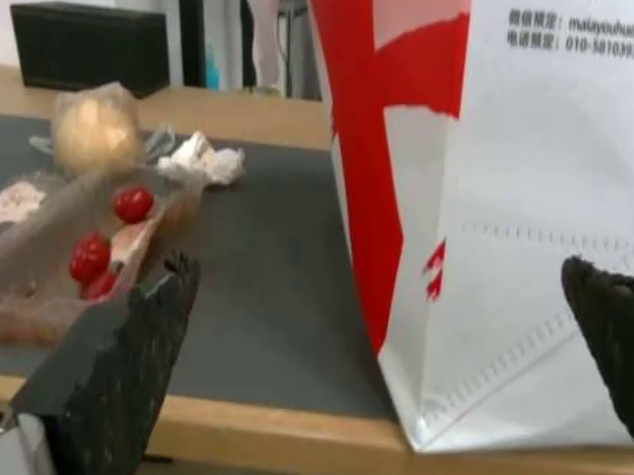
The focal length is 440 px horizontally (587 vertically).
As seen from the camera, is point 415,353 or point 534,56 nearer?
point 534,56

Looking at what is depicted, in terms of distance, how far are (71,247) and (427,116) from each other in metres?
0.300

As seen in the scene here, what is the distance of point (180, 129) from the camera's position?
2.142 feet

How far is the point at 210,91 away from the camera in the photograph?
83.8cm

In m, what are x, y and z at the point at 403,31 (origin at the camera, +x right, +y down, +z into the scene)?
(0.038, -0.068, 0.198)

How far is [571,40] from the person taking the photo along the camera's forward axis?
0.178m

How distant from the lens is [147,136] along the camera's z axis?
61.4 cm

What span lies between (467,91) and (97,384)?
16.1cm

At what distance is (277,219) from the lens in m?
0.450

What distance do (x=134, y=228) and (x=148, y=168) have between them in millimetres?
86

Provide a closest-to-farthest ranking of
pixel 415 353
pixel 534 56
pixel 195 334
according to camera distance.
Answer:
pixel 534 56, pixel 415 353, pixel 195 334

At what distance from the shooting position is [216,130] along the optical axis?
0.658 metres

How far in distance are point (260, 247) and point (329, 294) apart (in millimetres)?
83

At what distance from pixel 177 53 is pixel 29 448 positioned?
1.038m

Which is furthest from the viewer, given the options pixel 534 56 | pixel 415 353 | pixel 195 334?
pixel 195 334

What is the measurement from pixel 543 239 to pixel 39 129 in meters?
0.622

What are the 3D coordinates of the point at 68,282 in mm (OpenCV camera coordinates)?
(-181, 25, 333)

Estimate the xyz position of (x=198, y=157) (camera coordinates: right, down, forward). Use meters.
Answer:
(-0.125, -0.063, 0.483)

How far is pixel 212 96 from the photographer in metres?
0.804

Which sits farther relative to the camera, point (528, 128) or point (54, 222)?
point (54, 222)

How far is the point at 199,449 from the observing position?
25.2 cm

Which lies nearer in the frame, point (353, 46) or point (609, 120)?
point (609, 120)

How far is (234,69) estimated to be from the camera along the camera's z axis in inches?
58.76
